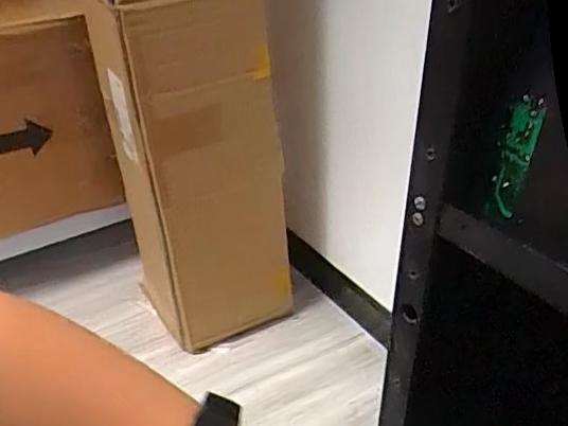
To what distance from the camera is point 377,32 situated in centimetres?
100.7

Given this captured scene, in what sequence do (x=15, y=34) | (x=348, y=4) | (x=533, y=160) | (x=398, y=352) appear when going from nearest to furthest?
1. (x=533, y=160)
2. (x=398, y=352)
3. (x=15, y=34)
4. (x=348, y=4)

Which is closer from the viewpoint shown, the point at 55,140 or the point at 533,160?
the point at 533,160

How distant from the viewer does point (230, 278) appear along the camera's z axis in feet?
3.15

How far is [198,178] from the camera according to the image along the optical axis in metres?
0.87

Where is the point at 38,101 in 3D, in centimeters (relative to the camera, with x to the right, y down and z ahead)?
(-38.4, -17.5, 93.4)

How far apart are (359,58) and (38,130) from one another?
0.54 meters

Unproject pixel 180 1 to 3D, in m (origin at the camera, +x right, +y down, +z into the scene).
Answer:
(-0.127, -0.260, 0.733)

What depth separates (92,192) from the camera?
3.405ft

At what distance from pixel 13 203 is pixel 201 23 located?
0.48 meters

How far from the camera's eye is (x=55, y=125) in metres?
0.96

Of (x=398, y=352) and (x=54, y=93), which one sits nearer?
(x=398, y=352)

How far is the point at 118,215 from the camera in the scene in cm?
109.7

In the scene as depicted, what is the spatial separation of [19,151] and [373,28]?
2.005 feet

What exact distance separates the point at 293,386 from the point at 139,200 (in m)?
0.44

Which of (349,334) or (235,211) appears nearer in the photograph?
(235,211)

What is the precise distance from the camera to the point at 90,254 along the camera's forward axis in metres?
1.24

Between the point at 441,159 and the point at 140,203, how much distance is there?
0.88 meters

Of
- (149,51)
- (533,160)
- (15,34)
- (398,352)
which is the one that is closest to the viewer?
(533,160)

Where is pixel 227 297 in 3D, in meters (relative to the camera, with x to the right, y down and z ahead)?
(-0.092, 0.137, 0.968)

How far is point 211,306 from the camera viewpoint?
3.174 feet

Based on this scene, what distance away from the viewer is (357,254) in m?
1.11

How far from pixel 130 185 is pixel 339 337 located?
1.485 feet
